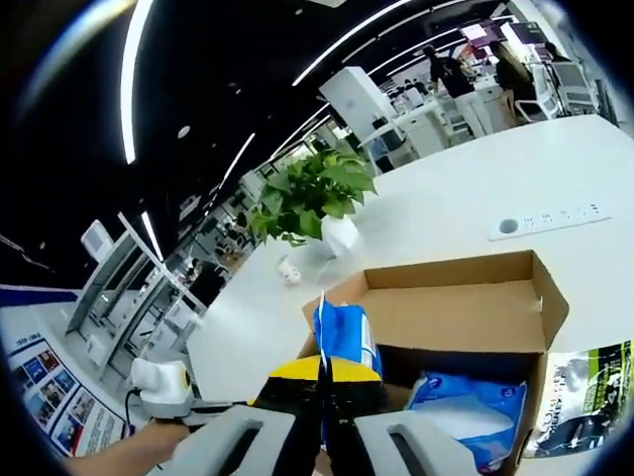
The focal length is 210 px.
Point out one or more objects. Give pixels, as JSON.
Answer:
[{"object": "printed sheet", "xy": [577, 385]}]

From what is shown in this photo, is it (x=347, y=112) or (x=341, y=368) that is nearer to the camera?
(x=341, y=368)

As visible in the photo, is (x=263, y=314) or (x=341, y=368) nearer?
(x=341, y=368)

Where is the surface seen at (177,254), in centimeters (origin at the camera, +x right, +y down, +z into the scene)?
(-398.8, 37.4, 516.1)

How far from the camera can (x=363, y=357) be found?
4.33 inches

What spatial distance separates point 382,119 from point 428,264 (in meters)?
5.238

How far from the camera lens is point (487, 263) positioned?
0.222 meters

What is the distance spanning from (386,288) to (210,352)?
772mm

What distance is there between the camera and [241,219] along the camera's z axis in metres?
5.842

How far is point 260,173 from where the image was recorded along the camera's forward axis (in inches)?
232.11

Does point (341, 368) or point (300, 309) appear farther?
point (300, 309)

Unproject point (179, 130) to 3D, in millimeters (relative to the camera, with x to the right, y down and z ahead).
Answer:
(-2028, -1625, 2392)

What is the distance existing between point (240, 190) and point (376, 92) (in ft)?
15.119

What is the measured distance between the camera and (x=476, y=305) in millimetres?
197

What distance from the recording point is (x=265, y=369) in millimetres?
425

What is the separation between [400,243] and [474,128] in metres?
2.499

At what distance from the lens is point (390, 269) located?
0.345 m

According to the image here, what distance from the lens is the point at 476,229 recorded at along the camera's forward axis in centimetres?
33.0
